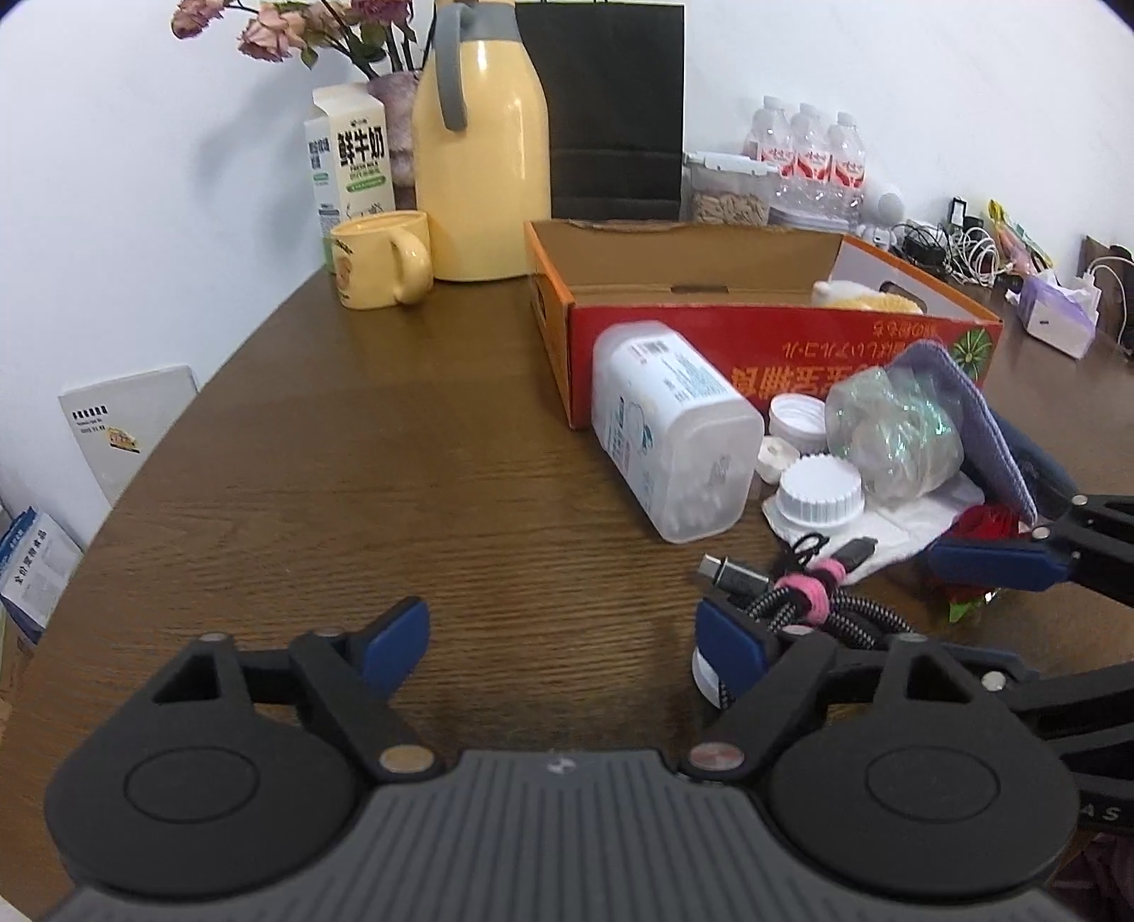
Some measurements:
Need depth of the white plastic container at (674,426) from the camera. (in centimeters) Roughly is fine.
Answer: roughly 19 cm
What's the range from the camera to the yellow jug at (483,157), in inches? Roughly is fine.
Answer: roughly 17 in
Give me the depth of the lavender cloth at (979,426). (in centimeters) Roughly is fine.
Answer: roughly 17 cm
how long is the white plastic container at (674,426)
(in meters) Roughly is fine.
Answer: roughly 0.10 m
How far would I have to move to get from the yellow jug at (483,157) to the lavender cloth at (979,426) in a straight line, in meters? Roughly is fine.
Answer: roughly 0.45 m
